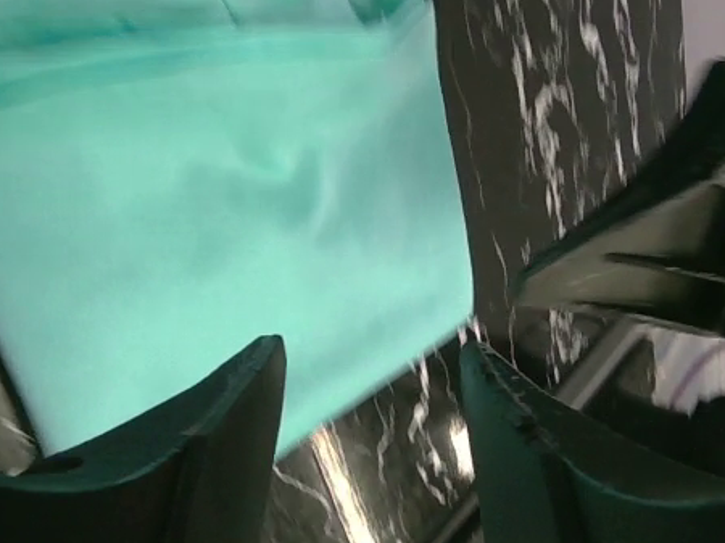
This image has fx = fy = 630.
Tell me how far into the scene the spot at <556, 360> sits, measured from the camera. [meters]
The camera is separated from the spot at <556, 360> by 0.486 meters.
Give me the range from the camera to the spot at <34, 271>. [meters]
From the viewpoint of this photo, the spot at <34, 271> is 0.205 meters away.
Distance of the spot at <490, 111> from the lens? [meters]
The estimated depth of the spot at <490, 111> from the camera is 0.383 meters.
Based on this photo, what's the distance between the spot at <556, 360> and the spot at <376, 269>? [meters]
The actual distance between the spot at <556, 360> and the spot at <376, 269> is close to 0.240 meters.
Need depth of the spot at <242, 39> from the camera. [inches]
Along the camera's viewing axis, the spot at <242, 39> is 9.5 inches out.
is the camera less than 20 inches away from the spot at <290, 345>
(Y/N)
Y
